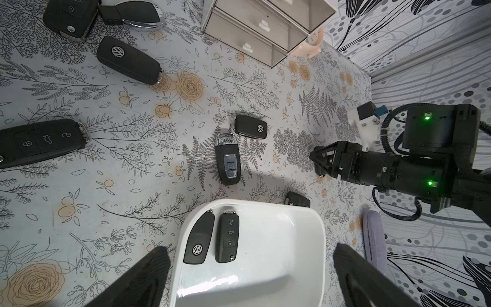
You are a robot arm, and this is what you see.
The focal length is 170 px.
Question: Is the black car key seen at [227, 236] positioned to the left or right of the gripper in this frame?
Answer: left

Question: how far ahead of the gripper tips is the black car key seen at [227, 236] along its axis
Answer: around 11.5 cm

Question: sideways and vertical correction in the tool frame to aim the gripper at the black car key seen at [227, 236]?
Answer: 3.1 cm to the left, 12.8 cm down

